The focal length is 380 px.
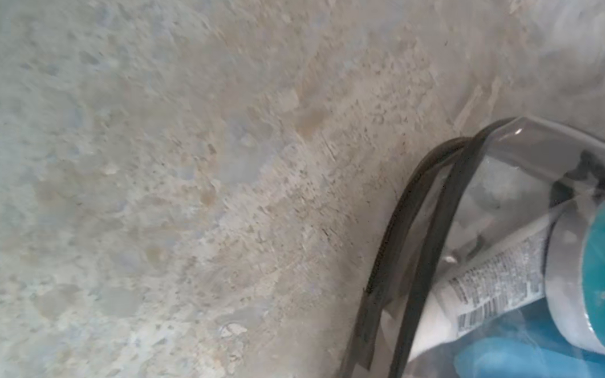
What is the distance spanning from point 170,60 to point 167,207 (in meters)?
0.04

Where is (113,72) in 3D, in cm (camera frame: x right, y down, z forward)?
(-5.2, -2.9, 12.9)

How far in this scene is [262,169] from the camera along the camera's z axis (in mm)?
135

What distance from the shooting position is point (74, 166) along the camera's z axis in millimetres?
126

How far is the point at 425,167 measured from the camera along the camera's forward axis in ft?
0.47

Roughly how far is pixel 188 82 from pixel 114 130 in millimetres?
25

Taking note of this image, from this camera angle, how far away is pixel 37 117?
0.410 ft

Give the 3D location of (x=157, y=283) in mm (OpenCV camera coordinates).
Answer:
(-45, 29, 128)

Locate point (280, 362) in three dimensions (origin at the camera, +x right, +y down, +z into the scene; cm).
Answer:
(-0.8, 5.8, 13.2)

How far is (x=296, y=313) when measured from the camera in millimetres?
134

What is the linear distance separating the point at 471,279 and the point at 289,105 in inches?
3.28

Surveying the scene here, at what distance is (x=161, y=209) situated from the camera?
12.9 centimetres

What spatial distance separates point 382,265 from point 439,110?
2.33 inches

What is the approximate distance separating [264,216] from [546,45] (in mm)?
130

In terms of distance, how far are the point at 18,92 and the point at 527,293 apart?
167 millimetres

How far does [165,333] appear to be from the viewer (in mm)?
128

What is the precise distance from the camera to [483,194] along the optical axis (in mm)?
146

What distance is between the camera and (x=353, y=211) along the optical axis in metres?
0.14
